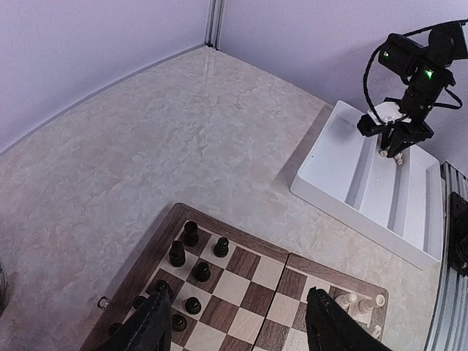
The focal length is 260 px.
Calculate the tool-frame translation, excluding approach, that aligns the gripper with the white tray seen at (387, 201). 25.9 centimeters to the right and 12.0 centimeters down.
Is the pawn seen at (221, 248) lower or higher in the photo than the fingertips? Higher.
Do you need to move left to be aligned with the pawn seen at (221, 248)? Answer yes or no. Yes.
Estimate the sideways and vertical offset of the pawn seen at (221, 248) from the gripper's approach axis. 1.3 centimeters to the left and 8.9 centimeters down.
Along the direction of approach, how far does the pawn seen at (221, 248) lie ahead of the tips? 13.3 centimeters.
